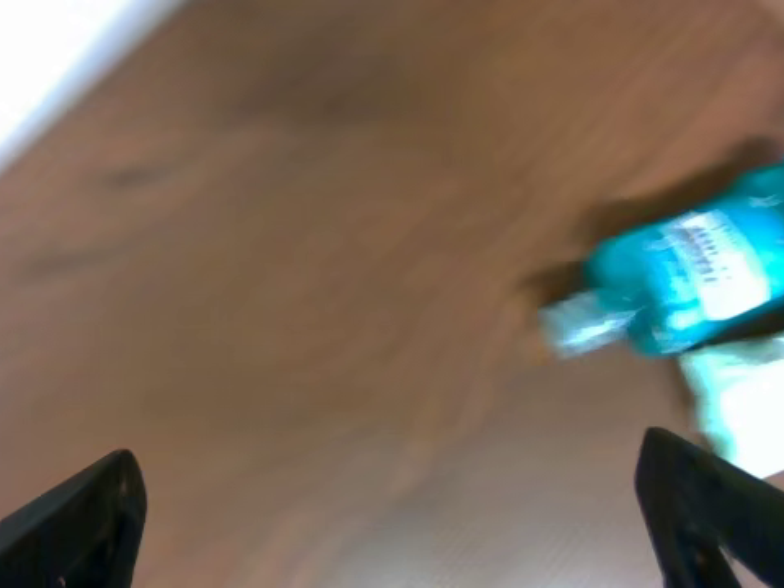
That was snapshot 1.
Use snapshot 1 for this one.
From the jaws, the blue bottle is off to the right as seen in the photo.
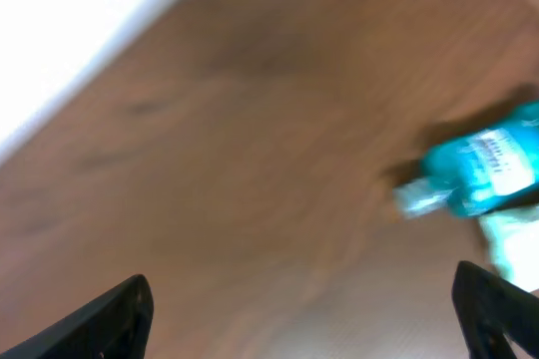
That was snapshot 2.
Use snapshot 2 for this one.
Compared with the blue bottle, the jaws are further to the left in the image.
